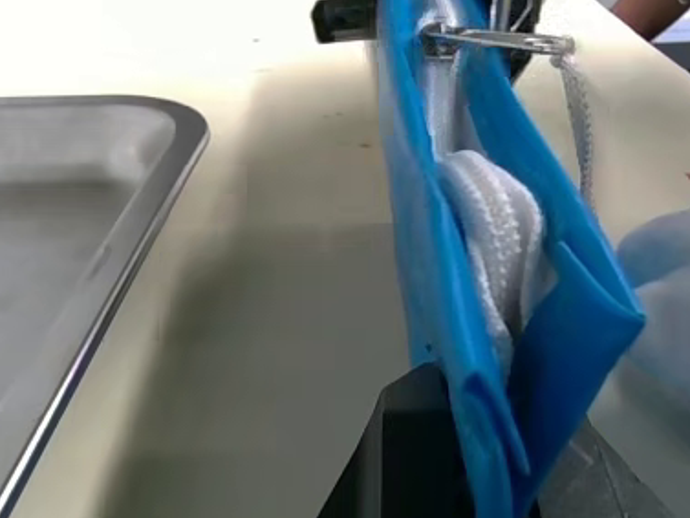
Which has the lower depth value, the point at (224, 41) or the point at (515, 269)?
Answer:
the point at (515, 269)
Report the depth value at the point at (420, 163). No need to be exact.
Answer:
approximately 4 inches
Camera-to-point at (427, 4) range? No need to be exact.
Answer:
approximately 5 inches
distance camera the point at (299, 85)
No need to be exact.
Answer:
approximately 14 inches
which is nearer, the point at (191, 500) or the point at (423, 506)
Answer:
the point at (423, 506)
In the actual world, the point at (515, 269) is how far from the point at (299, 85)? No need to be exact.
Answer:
approximately 12 inches
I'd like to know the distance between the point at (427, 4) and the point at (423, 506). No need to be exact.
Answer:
approximately 4 inches
